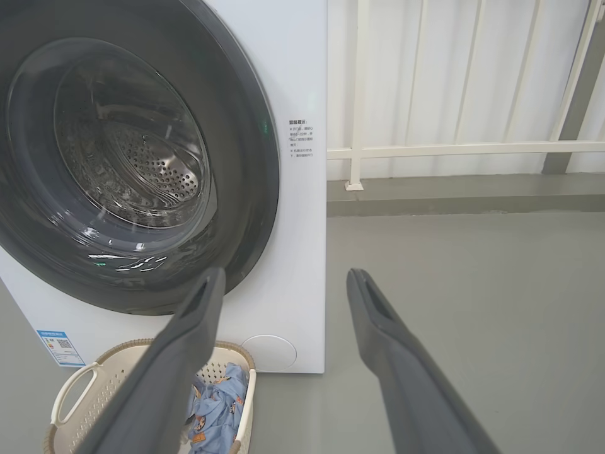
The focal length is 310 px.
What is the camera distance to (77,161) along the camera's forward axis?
1.465ft

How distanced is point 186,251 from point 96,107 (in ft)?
0.781

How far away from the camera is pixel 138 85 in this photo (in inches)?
14.59

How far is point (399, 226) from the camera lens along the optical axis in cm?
115.8

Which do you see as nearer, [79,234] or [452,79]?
[79,234]

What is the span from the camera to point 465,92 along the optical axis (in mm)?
1155

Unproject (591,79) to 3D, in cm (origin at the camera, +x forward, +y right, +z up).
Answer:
(113.2, 102.8, 52.4)

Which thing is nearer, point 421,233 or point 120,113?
point 120,113

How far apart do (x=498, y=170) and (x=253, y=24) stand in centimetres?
140.8

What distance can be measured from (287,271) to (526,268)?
0.792 metres

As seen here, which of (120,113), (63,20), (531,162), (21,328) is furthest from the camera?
(531,162)

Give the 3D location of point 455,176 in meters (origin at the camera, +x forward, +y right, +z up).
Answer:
(1.407, 0.668, 0.218)

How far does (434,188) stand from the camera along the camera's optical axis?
1308 mm

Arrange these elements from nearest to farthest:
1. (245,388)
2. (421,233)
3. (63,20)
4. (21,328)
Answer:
(63,20) < (245,388) < (21,328) < (421,233)

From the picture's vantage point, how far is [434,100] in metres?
1.193

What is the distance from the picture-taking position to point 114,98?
15.32 inches

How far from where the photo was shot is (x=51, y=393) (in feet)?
1.895

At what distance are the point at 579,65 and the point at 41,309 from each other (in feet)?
5.665

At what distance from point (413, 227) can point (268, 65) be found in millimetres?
928

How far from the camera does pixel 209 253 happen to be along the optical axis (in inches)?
16.98

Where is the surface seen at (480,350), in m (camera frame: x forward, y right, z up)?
(0.671, 0.371, -0.258)

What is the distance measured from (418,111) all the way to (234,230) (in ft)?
3.477
